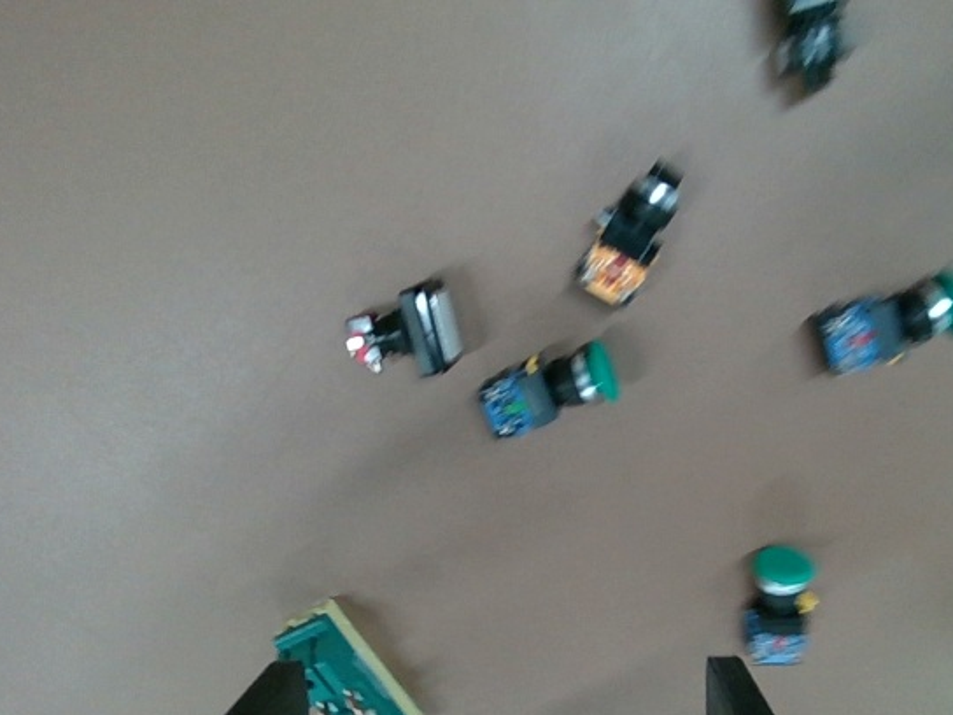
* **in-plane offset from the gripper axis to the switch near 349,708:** 13 cm to the left / 17 cm down
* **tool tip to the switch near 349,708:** 36 cm
